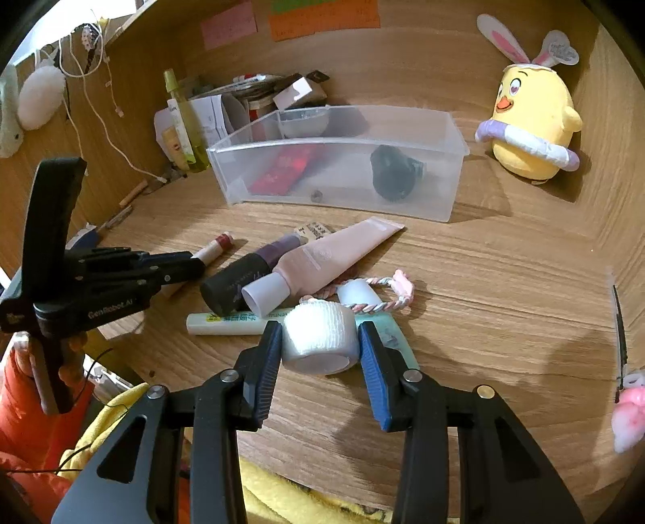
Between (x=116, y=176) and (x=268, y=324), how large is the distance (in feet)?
1.684

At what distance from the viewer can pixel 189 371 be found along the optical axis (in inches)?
5.67

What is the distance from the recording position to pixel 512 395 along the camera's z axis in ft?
0.321

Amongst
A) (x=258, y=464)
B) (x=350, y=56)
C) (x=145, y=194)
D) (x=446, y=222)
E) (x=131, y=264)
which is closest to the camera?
(x=258, y=464)

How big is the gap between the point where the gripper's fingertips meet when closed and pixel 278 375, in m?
0.038

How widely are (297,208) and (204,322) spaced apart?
0.155 metres

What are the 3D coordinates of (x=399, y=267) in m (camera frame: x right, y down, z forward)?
(0.061, 0.000, 0.180)

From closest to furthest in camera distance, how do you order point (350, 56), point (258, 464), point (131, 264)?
point (258, 464) → point (131, 264) → point (350, 56)

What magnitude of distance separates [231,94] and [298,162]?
243 mm

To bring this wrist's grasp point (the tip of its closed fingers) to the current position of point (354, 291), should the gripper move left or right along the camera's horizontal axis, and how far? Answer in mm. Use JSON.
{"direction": "right", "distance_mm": 21}

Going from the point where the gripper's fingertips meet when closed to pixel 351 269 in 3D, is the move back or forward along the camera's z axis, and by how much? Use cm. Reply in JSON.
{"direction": "forward", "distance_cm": 5.8}

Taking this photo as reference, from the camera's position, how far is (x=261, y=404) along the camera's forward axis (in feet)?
0.222

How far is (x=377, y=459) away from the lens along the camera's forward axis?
95 mm

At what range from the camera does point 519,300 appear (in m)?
0.139

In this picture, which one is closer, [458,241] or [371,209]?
[458,241]

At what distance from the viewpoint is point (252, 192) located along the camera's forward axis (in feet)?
0.879

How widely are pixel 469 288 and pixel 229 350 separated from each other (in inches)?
6.81

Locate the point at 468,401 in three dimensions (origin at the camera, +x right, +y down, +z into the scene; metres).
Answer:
(0.050, 0.044, 0.063)

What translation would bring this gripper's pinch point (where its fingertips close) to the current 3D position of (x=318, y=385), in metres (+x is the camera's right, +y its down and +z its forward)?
(-0.001, 0.030, 0.000)

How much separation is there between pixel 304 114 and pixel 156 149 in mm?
368

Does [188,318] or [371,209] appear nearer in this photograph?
[188,318]

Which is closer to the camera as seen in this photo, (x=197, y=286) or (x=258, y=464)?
(x=258, y=464)

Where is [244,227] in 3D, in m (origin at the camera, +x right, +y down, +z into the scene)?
(-0.076, -0.042, 0.250)

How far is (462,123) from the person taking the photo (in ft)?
1.089

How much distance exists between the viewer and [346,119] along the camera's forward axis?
304 mm

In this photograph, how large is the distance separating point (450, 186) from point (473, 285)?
8.4 cm

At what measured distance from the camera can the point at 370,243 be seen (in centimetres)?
18.9
